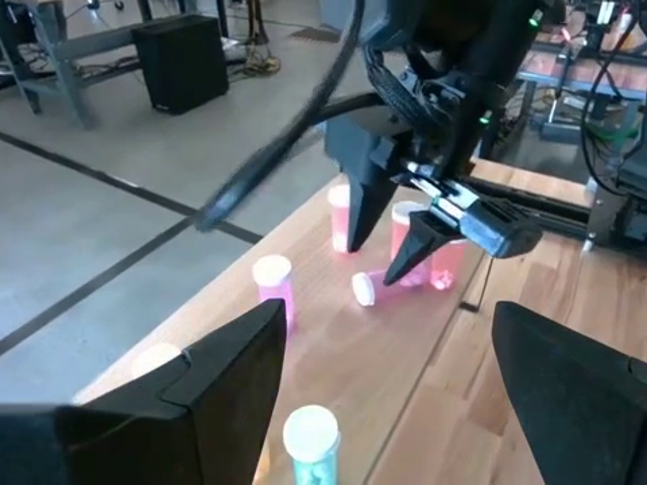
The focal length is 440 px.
What distance separates pixel 66,175 from pixel 74,225?
A. 56.4cm B. 105.4cm C. 196.8cm D. 30.2cm
A

What distance separates pixel 37,138 from pixel 632,336?
A. 3234.8cm B. 347.0cm C. 1537.0cm D. 730.3cm
B

What distance separates pixel 464,221 from pixel 570,279?
A. 16.4cm B. 57.1cm C. 24.9cm D. 37.7cm
D

Distance of pixel 66,175 from the lens?
A. 454.5cm B. 260.9cm
B

Guess how far pixel 632,336 is from the lens.
A. 49.7cm B. 194.9cm C. 98.4cm
A

How much larger is the depth of pixel 74,225 than that of pixel 240,400?
A. 112.2cm B. 405.9cm C. 213.5cm D. 59.0cm
C

